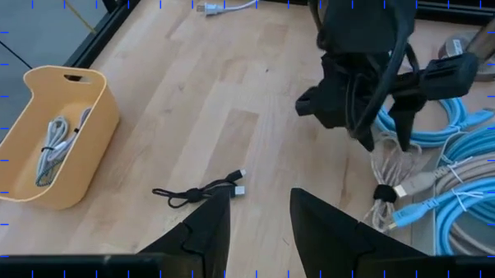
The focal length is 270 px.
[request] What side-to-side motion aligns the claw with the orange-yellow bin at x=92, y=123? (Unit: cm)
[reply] Left by 20.4 cm
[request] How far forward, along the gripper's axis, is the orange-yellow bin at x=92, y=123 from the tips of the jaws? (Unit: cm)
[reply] About 25.5 cm
